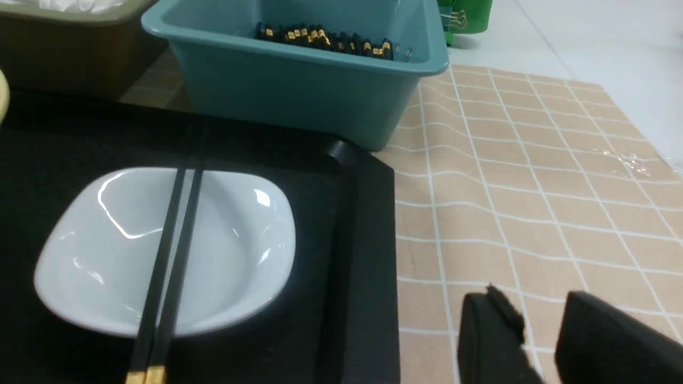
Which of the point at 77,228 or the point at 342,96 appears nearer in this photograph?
the point at 77,228

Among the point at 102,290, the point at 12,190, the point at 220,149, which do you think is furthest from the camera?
the point at 220,149

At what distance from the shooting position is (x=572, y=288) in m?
0.323

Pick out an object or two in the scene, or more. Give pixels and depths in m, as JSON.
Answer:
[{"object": "tray", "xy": [362, 240], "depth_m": 0.290}, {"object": "blue box", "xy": [299, 90], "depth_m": 0.374}]

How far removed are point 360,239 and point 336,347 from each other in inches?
2.86

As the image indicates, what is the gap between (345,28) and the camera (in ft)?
1.978

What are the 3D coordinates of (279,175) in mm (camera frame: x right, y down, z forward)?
(-55, -20, 374)

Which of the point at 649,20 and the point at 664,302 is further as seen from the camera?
the point at 649,20

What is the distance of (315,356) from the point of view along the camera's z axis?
256 millimetres

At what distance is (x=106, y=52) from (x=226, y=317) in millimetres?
248

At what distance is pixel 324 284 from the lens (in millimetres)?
296

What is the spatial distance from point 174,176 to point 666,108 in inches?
22.61

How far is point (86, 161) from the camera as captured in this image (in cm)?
35.3

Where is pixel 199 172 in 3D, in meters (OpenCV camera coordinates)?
(-0.097, -0.018, 0.309)

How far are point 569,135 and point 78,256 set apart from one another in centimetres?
44.8

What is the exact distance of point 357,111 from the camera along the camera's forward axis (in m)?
0.386

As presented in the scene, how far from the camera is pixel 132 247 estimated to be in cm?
28.0

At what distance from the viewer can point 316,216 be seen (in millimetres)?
343
